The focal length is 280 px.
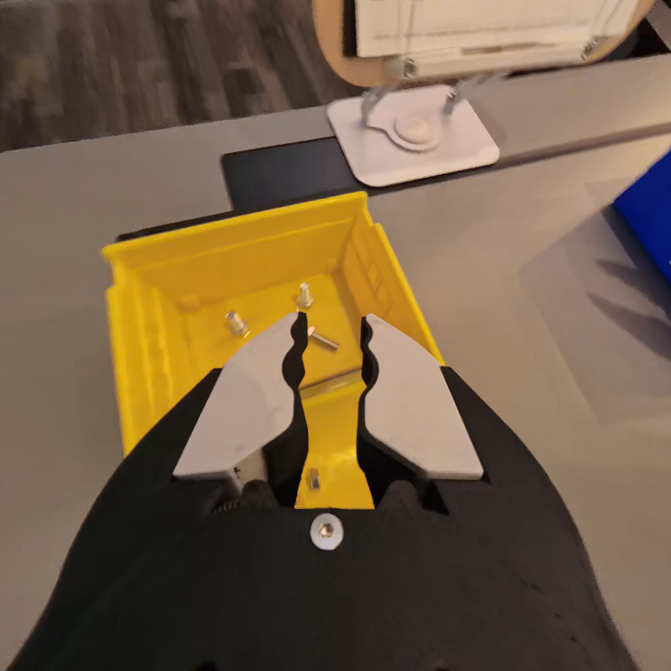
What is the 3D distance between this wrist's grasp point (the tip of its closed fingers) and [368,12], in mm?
255

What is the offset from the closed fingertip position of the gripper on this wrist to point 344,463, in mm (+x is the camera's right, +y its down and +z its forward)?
(9, 131, 125)

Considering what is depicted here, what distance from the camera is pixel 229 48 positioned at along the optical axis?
60.85 inches

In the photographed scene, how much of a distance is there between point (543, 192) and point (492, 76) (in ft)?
0.537

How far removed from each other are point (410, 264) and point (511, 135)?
29.5 centimetres

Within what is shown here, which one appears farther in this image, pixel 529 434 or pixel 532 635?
pixel 529 434

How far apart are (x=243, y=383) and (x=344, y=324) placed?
0.759 feet

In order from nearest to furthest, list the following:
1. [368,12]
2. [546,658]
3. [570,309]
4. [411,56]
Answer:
[546,658] → [368,12] → [411,56] → [570,309]

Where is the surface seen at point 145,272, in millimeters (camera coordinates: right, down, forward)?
(-160, -53, 238)

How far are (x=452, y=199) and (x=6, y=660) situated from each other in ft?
2.024

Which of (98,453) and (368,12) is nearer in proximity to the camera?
(368,12)

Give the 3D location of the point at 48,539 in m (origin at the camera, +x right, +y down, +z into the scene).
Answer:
(-0.240, 0.171, 0.236)

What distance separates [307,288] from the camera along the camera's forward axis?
283 mm

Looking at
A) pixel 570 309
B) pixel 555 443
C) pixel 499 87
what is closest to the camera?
pixel 555 443

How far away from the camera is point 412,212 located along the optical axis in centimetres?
37.3

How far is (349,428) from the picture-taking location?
0.280m

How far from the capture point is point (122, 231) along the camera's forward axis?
0.331 m

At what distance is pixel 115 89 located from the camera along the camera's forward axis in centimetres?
139.5

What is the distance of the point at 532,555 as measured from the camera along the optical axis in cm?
5.0

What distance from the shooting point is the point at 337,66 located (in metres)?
0.243

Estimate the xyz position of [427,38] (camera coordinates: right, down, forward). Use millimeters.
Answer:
(78, -253, 240)

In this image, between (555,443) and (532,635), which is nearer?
(532,635)

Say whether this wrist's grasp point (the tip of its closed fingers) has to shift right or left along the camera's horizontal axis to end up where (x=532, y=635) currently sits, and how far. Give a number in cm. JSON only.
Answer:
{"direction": "right", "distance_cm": 2.8}

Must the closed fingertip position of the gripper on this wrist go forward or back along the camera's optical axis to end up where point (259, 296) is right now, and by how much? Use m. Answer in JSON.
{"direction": "forward", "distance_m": 0.172}

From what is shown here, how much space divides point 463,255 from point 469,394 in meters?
0.323

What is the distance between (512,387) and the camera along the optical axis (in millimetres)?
309

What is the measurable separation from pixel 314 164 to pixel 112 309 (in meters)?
0.314
